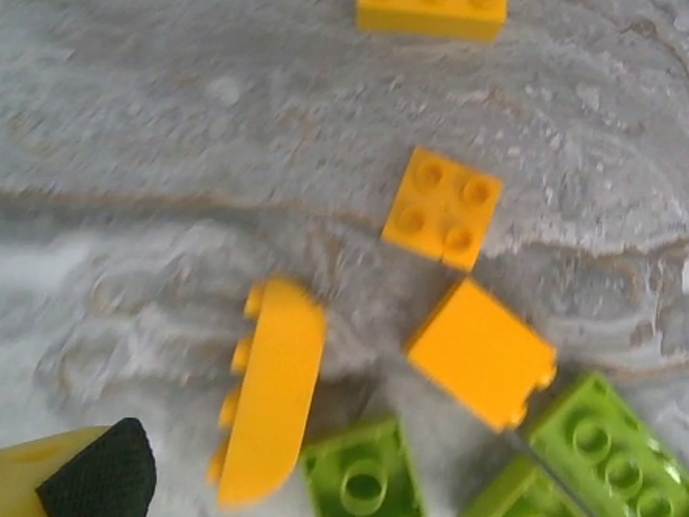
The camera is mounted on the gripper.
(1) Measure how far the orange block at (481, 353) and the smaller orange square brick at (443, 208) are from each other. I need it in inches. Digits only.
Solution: 2
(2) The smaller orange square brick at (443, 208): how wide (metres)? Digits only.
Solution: 0.03
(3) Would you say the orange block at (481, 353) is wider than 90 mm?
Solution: no
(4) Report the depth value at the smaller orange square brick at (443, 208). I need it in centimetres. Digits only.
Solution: 20
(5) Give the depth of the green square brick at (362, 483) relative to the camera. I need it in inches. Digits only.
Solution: 7
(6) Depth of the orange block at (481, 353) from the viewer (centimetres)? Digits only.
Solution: 19
